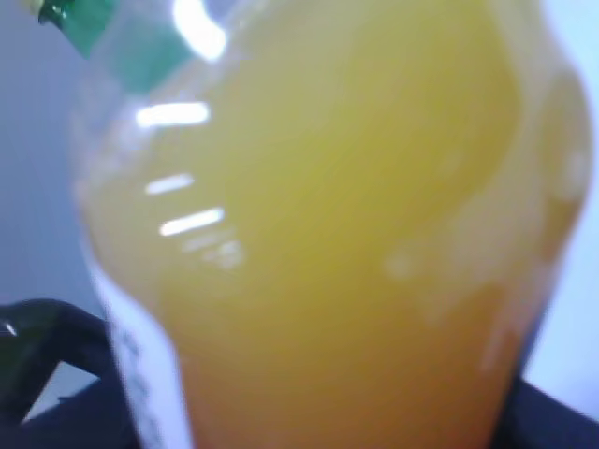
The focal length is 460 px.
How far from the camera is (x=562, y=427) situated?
2.58 inches

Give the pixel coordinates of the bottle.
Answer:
(328,235)

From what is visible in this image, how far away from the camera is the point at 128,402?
0.240ft

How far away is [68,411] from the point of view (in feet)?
0.231
